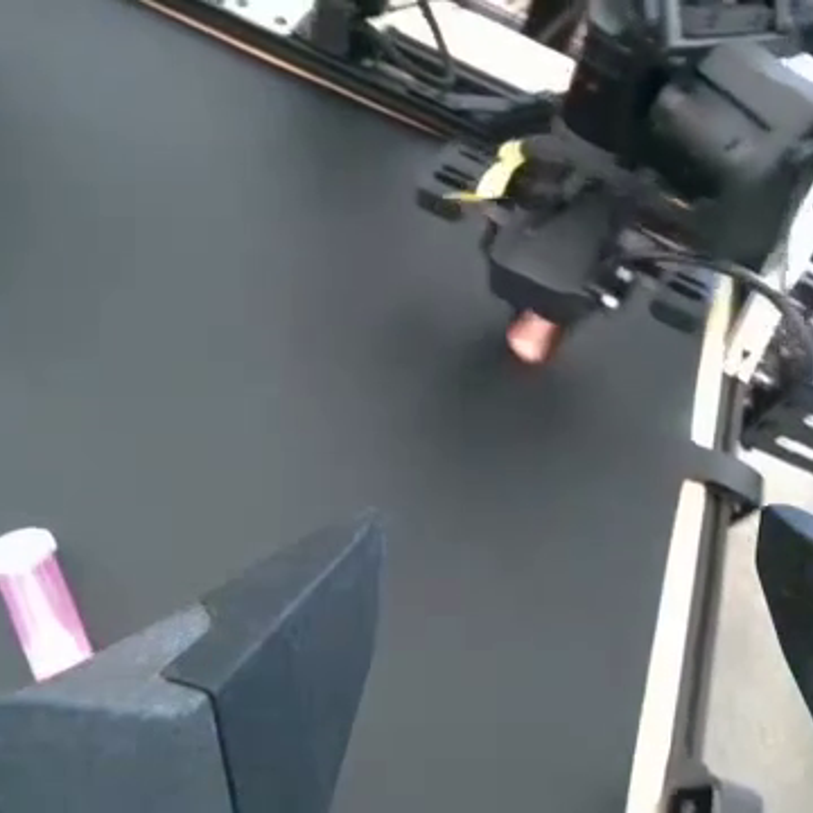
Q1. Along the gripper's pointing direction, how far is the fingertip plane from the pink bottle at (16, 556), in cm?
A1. 17.4 centimetres

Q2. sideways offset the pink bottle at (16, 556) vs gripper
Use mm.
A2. left 219 millimetres

